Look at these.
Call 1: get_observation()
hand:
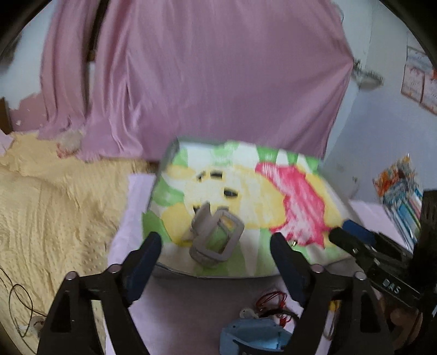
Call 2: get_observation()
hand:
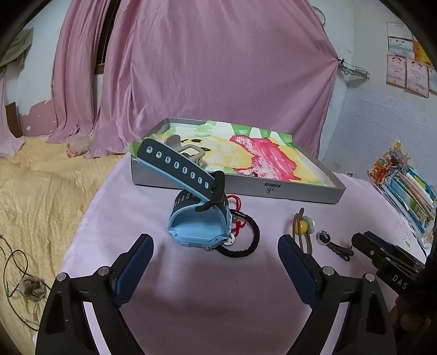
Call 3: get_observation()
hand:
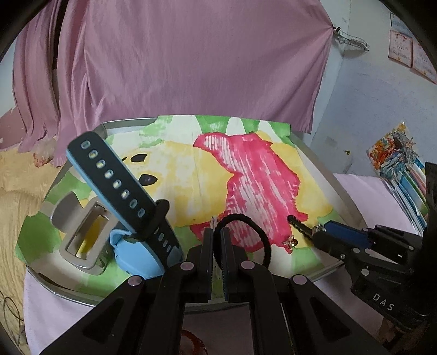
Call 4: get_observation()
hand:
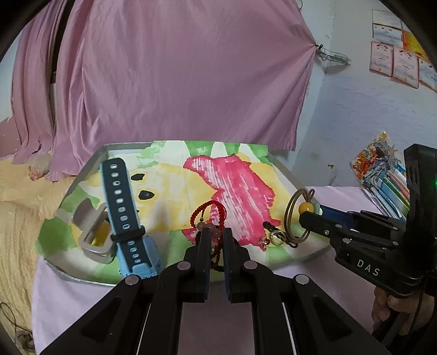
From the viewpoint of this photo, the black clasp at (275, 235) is 20.6cm away.
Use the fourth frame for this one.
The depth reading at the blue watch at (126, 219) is 9.7cm.
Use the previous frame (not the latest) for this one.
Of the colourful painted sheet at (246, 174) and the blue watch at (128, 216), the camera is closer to the blue watch.
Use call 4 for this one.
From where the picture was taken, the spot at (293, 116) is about 101.7cm away.
